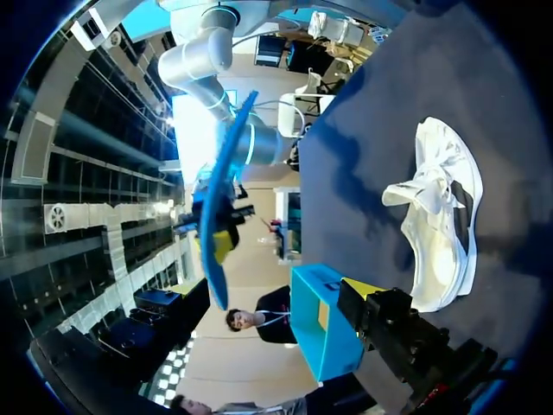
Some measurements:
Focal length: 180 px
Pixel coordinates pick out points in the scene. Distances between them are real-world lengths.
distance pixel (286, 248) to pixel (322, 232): 112 cm
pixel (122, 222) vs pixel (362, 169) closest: Pixel (362, 169)
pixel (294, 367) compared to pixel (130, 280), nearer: Pixel (294, 367)
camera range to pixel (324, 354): 36 cm
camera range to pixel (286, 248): 183 cm
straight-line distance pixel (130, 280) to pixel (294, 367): 407 cm
